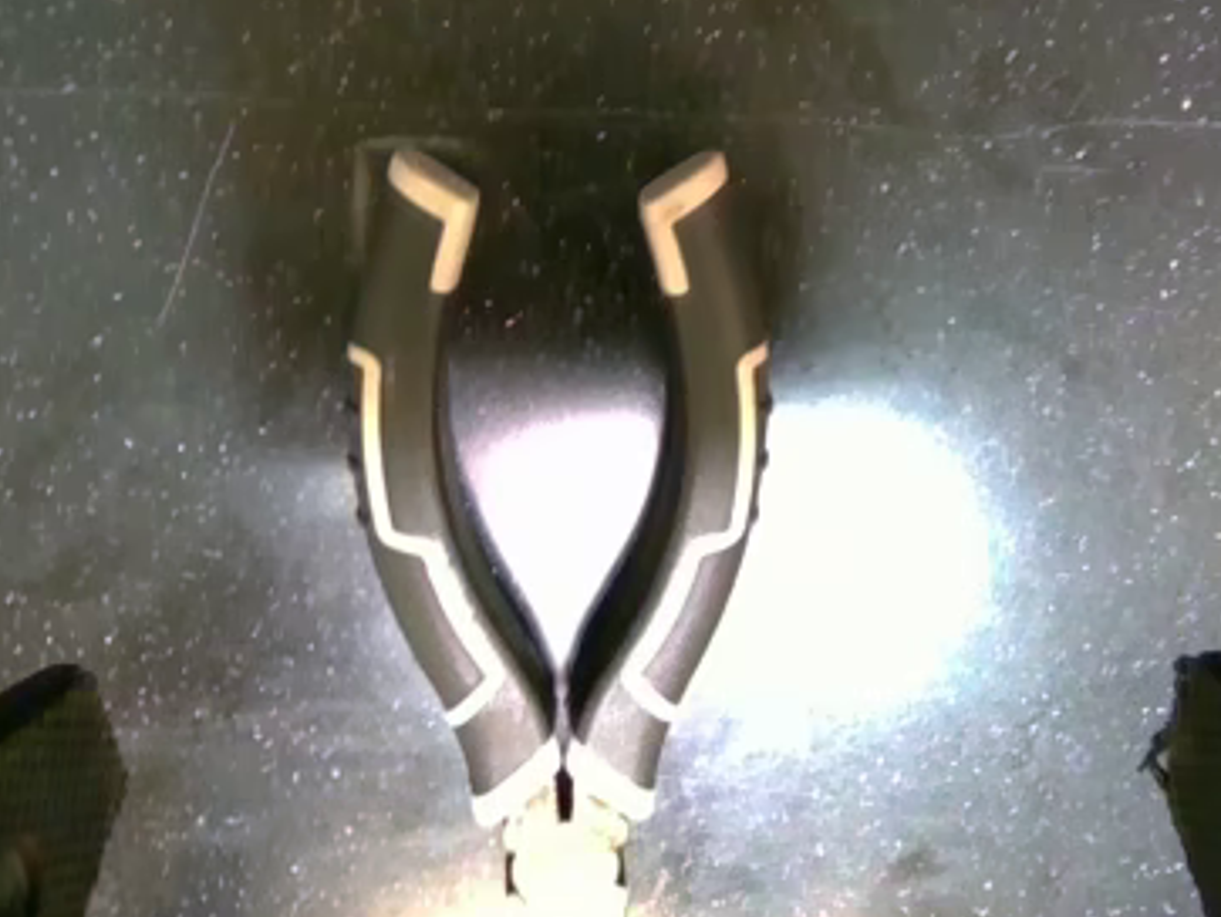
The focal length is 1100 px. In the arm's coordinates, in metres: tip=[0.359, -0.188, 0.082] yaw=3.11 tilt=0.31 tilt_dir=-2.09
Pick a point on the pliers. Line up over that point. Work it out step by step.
Pliers: at (716, 480)
Where the gripper would land: (575, 481)
Offset right in the picture ≈ 0.019 m
Offset up in the picture ≈ 0.006 m
Picture right, in the arm's axes = (cos(yaw), sin(yaw)) = (cos(3.11), sin(3.11)) = (-1.000, 0.032)
Picture up, in the arm's axes = (-sin(yaw), cos(yaw)) = (-0.032, -1.000)
Move = offset right · picture right + offset up · picture up = 0.019 · (-1.000, 0.032) + 0.006 · (-0.032, -1.000) = (-0.019, -0.005) m
Target = tip + move = (0.359, -0.188) + (-0.019, -0.005) = (0.340, -0.193) m
Distance to move = √((-0.019)² + (-0.005)²) = 0.01965 m
Already lined up (within 0.02 m)? 0.01965 < 0.02, so yes
